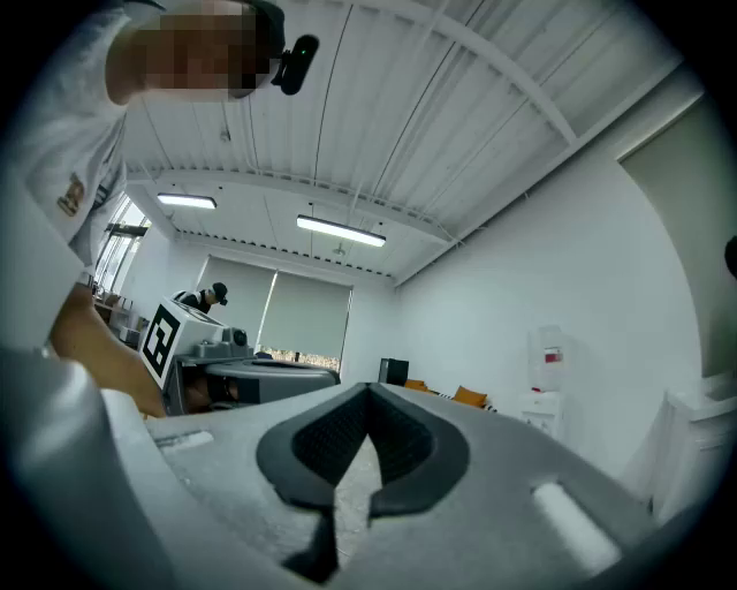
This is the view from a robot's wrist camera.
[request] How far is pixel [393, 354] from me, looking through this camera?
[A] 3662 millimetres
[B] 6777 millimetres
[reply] A
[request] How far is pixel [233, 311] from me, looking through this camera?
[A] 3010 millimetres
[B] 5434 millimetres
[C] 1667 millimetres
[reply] A
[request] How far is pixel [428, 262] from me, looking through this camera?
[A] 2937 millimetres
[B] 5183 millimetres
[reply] A
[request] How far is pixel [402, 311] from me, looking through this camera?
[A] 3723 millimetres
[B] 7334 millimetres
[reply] A
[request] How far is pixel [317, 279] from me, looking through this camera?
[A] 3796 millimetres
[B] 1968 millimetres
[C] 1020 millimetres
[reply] A
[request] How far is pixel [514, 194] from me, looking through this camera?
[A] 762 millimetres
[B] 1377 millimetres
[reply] B
